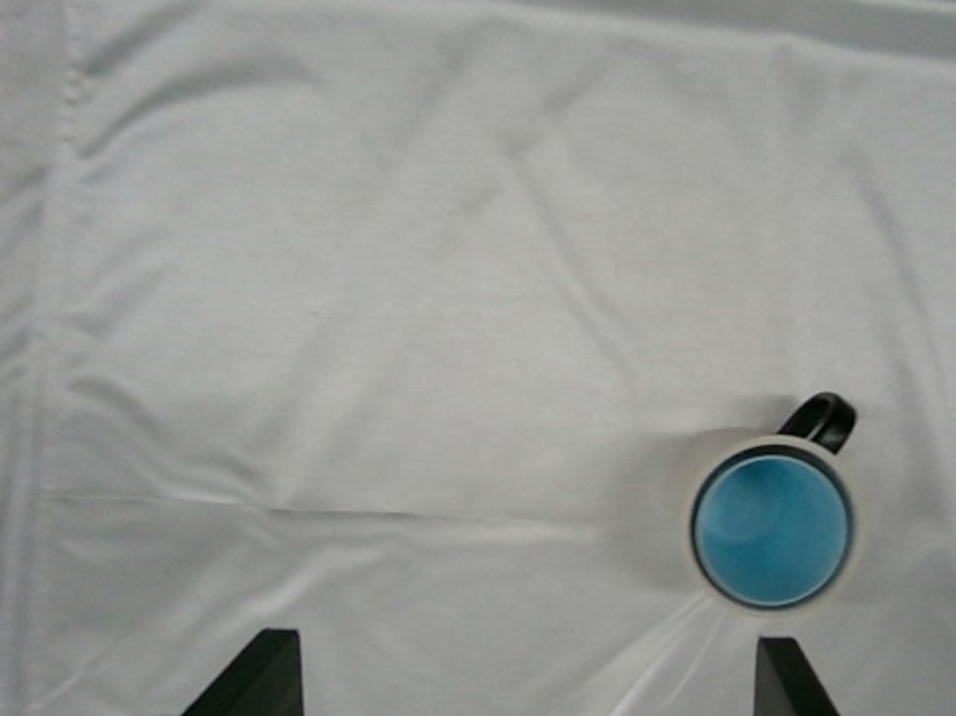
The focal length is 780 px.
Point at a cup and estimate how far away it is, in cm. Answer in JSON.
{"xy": [765, 501], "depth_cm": 45.3}
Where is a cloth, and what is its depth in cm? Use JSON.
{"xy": [394, 226], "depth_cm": 46.8}
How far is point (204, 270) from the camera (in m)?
0.47
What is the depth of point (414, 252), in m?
0.47
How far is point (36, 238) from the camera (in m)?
0.47
